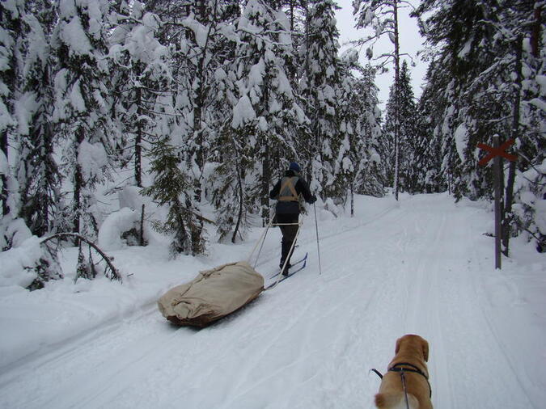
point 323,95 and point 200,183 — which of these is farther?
point 323,95

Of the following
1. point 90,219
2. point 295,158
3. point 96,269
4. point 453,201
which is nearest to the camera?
point 96,269

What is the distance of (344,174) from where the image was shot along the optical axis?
734 inches

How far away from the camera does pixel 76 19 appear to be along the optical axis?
8.79 metres

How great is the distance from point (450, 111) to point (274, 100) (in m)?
13.5

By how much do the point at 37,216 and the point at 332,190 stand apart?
14.4 meters

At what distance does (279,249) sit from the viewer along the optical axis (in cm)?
1010

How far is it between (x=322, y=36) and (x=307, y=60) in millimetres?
1246

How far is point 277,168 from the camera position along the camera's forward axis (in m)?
13.9

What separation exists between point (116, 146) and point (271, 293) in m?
9.58

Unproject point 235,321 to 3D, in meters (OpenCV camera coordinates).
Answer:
(-0.58, 1.83, 4.92)

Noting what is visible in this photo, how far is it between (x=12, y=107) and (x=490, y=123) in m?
13.2

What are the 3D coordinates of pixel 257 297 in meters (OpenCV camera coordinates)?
(-0.29, 1.75, 5.92)

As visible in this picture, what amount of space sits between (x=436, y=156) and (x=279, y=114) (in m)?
31.8

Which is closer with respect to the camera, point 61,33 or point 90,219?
point 61,33

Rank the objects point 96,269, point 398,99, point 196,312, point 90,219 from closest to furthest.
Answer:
point 196,312
point 96,269
point 90,219
point 398,99

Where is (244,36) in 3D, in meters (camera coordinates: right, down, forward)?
(-1.06, -6.31, 11.81)

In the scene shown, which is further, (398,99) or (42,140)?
(398,99)

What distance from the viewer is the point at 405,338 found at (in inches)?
115

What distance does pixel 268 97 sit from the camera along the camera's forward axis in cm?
1241

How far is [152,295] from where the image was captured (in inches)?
229

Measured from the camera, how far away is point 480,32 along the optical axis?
362 inches

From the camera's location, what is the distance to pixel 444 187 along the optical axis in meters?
46.4
